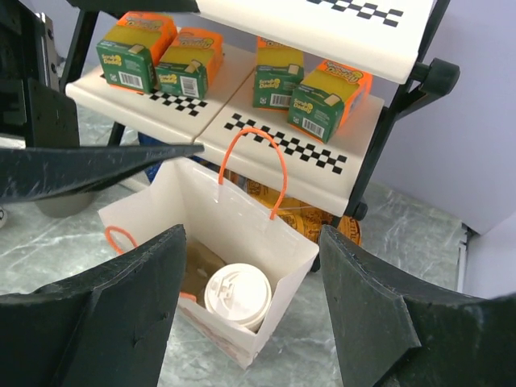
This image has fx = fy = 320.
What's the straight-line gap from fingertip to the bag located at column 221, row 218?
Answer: The gap between the jaw tips and the bag located at column 221, row 218 is about 0.286 m.
